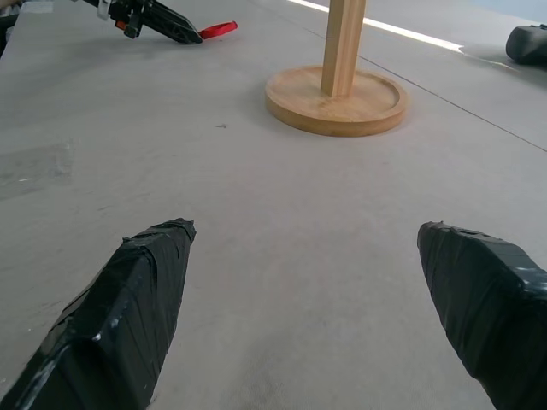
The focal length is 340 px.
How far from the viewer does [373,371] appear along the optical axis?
0.414ft

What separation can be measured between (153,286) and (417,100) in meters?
0.312

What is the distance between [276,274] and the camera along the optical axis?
160mm

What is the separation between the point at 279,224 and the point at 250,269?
0.034 m

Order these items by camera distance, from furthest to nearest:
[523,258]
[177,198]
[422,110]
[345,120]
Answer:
[422,110] → [345,120] → [177,198] → [523,258]

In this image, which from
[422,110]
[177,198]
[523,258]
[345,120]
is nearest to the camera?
[523,258]

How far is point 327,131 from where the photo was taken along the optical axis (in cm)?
25.8

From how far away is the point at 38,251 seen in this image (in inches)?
6.62

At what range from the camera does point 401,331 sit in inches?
5.44

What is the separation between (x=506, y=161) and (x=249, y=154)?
182 mm

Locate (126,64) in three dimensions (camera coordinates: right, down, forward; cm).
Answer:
(-15.6, -15.5, 36.9)

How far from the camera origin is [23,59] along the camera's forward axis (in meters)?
0.381

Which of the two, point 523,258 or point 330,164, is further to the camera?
point 330,164

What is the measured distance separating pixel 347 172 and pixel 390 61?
23.8 cm

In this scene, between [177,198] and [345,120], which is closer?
[177,198]

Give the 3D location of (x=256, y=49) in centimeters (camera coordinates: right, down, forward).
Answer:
(-1.4, -19.0, 41.2)

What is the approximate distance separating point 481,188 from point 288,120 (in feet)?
0.473

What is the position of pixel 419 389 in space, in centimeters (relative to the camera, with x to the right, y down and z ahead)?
(5.4, 6.7, 12.1)

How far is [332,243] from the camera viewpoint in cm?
17.5

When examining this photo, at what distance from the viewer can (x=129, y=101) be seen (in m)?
0.300

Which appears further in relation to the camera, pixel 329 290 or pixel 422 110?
pixel 422 110

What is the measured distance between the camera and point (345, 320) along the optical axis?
14.2cm

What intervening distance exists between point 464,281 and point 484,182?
0.172 meters
